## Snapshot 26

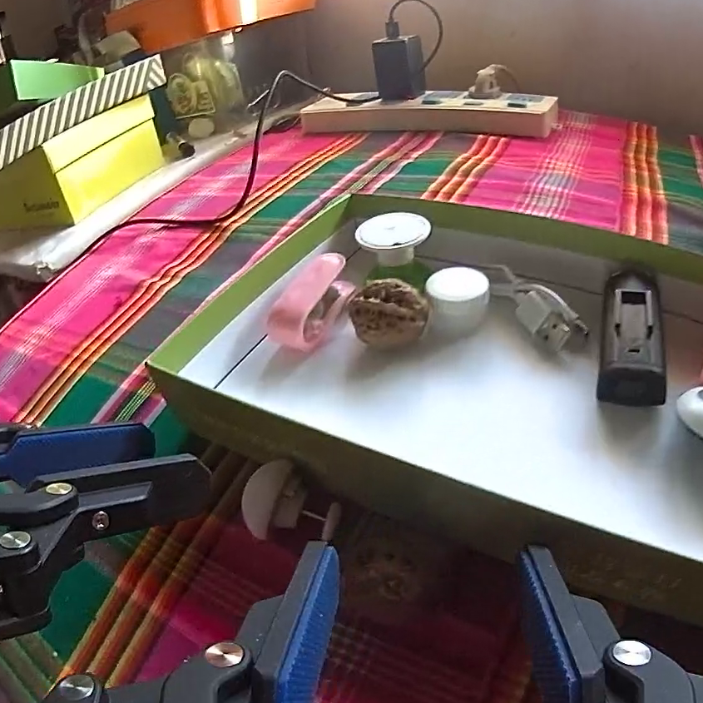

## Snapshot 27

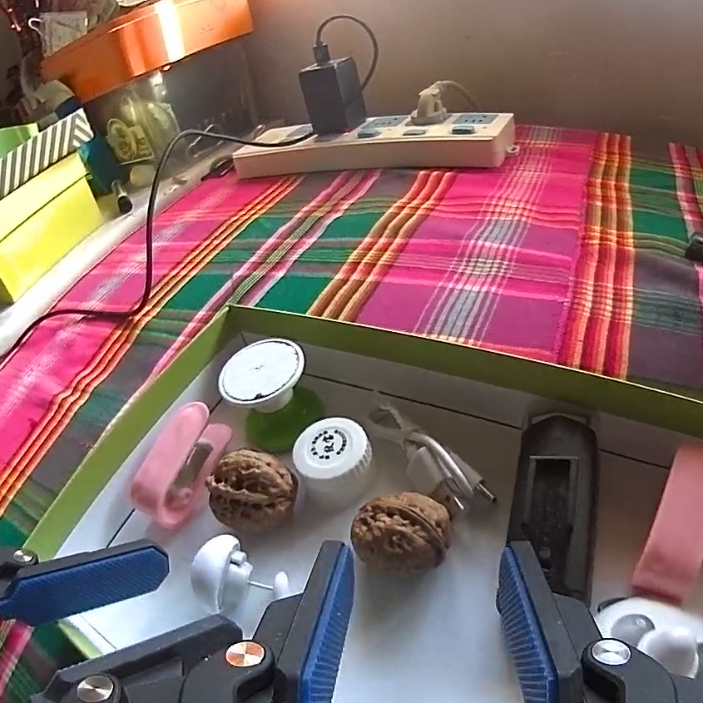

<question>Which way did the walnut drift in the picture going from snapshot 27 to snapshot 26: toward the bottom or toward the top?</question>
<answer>Toward the top</answer>
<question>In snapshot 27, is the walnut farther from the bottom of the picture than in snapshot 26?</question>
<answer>No</answer>
